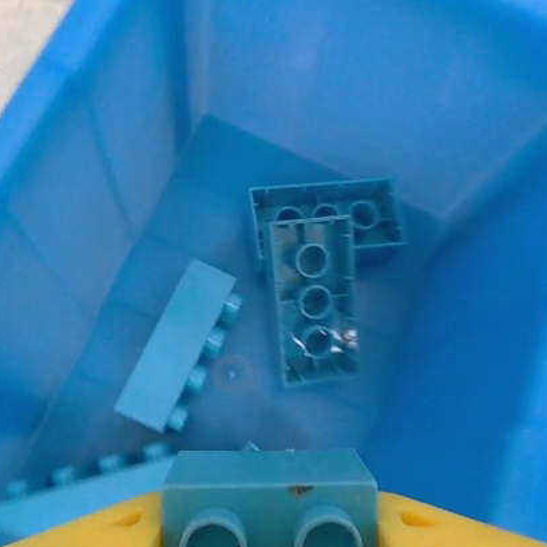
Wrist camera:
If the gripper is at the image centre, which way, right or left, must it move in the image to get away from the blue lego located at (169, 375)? right
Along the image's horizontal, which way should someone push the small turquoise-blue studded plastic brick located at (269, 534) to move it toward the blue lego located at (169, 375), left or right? left
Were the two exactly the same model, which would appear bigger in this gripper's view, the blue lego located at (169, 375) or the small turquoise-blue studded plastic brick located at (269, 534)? the small turquoise-blue studded plastic brick
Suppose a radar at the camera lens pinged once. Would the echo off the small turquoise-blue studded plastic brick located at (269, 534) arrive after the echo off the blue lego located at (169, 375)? no
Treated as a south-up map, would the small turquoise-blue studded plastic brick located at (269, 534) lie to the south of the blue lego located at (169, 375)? no
